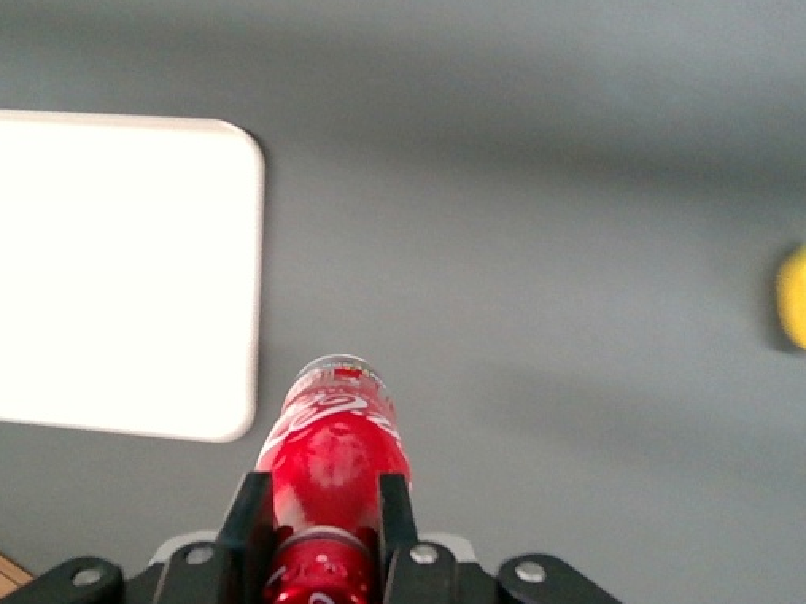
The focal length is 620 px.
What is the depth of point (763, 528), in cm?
49.5
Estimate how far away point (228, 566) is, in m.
0.110
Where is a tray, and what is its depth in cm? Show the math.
Pixel: (45, 274)
Opposite edges: (39, 424), (54, 113)
Apparent size = √((54 - 39)² + (424 - 113)²) = 311 px
True size ≈ 26.8 cm
Distance = focal length · true size / apparent size = 620 · 26.8 / 311 = 53.4 cm
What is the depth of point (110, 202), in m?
0.508
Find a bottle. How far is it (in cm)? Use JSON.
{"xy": [328, 466], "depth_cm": 15.8}
